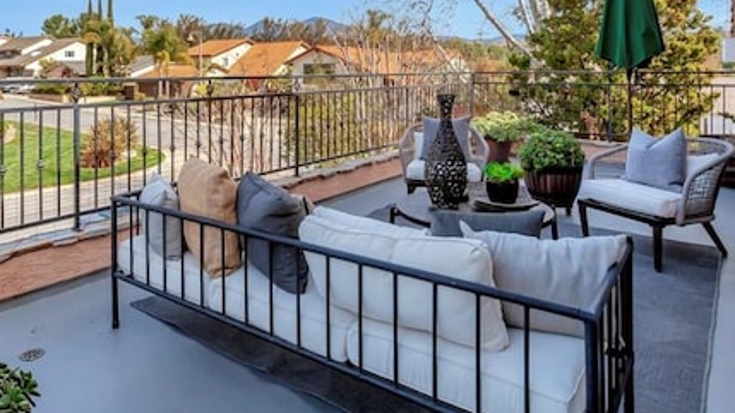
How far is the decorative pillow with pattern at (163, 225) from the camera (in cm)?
273.8
